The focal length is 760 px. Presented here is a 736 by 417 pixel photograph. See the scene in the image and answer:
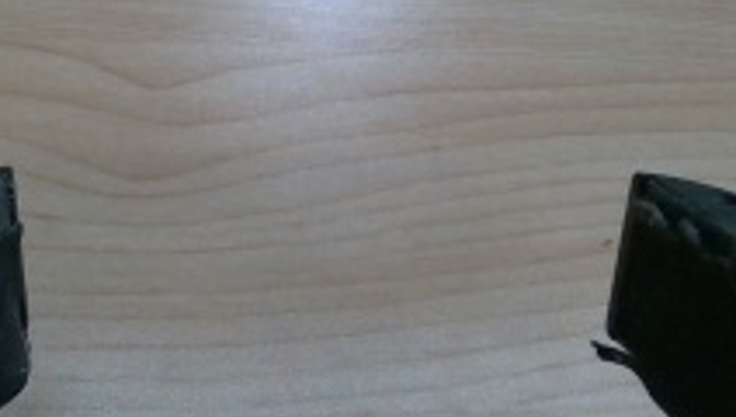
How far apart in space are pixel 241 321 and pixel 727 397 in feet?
0.232

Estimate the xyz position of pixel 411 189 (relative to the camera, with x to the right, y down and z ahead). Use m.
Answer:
(0.008, -0.004, 0.153)

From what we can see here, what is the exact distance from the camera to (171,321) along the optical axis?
0.399ft

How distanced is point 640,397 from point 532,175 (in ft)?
0.161

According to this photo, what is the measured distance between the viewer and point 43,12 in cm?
15.8

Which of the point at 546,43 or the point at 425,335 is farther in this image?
the point at 546,43

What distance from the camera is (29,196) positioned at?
0.423 feet

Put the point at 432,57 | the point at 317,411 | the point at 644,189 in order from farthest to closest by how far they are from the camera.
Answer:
1. the point at 432,57
2. the point at 317,411
3. the point at 644,189

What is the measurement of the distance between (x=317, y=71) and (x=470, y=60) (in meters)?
0.038

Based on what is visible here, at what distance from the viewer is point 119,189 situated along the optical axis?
13.5cm

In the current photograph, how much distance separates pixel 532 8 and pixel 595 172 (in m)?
0.055

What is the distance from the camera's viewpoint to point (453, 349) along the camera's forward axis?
0.133 m

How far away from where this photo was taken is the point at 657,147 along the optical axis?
180 millimetres

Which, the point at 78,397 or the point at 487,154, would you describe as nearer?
the point at 78,397

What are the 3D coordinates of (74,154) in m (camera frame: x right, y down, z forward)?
(-0.056, -0.010, 0.137)

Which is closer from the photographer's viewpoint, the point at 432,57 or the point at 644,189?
the point at 644,189

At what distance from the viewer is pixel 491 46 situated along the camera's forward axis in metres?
0.188

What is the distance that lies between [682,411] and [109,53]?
0.124m

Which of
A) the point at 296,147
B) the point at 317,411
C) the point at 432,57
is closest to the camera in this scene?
the point at 317,411

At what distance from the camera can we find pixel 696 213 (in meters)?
0.089

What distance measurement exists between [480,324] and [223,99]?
68 mm

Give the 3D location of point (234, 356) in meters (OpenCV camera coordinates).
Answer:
(-0.022, 0.024, 0.121)

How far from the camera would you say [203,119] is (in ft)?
0.495
